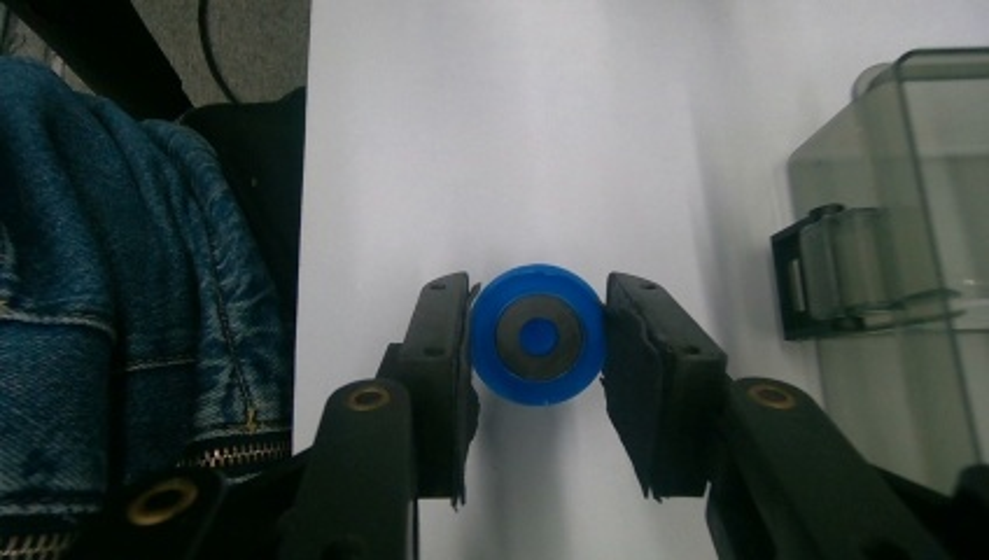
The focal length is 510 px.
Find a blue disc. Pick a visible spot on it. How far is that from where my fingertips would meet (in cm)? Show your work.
Where the fingertips would meet: pixel (533, 309), depth: about 11.2 cm
Blue disc: pixel (537, 316), depth: about 8.9 cm
Forward = object depth - fingertip depth = 8.9 - 11.2 = -2.3 cm
Right of the fingertips: about -0.1 cm
Down from the fingertips: about 0.0 cm
Distance = sqrt(forward^2 + right^2 + down^2) = sqrt((-2.3)^2 + (-0.1)^2 + 0.0^2) = 2.3 cm
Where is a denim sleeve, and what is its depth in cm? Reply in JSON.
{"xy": [145, 351], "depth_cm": 16.6}
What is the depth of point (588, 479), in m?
0.120
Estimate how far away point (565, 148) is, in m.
0.137
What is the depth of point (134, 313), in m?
0.169
